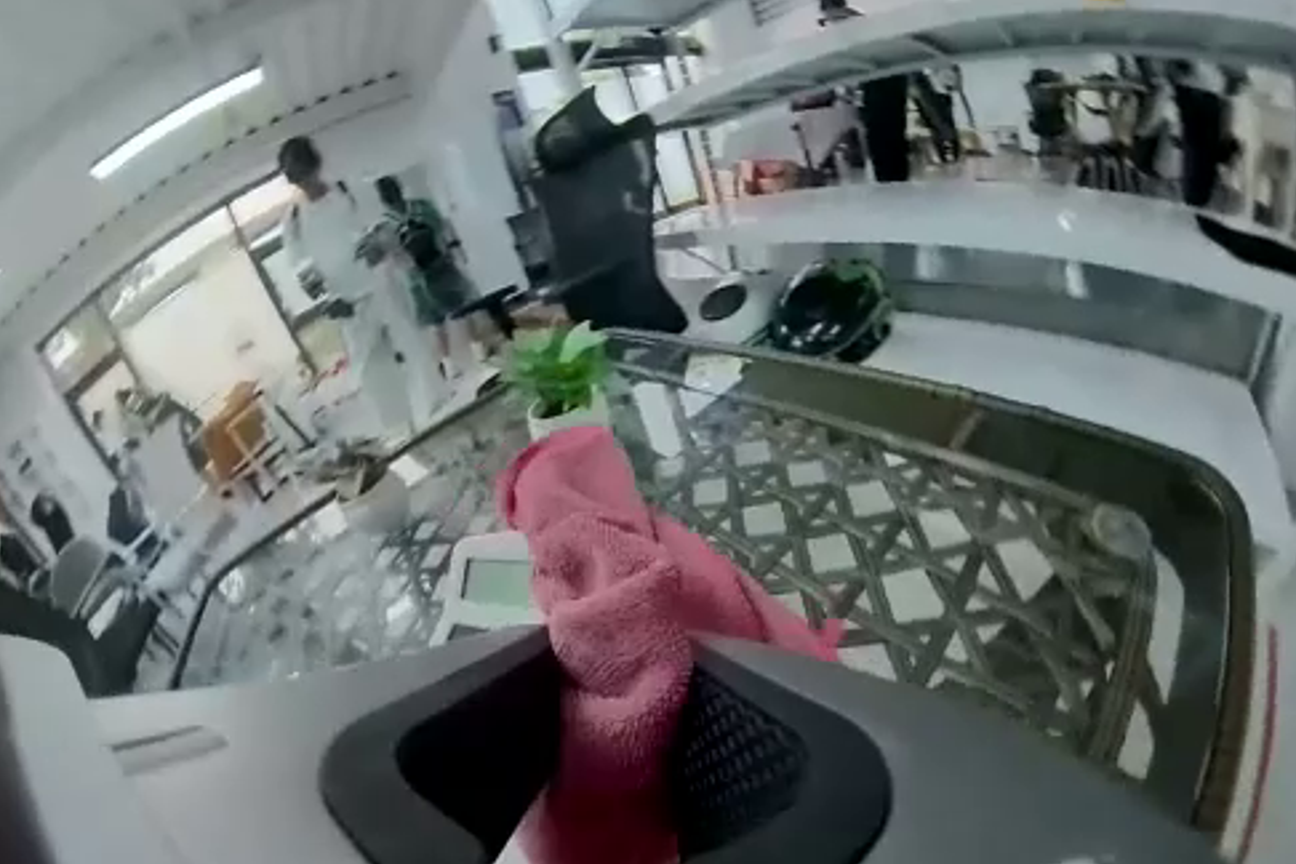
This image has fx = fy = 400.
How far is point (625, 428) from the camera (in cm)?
34.4
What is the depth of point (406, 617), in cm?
24.1
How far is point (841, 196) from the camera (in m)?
1.028
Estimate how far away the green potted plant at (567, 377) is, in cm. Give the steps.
Real size ≈ 6.3 cm
Edge pixels: (516, 389), (607, 368)
Size in pixels = √((607 − 516)² + (389 − 368)²) = 93 px
Distance from the camera = focal length × real size ÷ size in pixels = 400 × 6.3 ÷ 93 = 27.1 cm
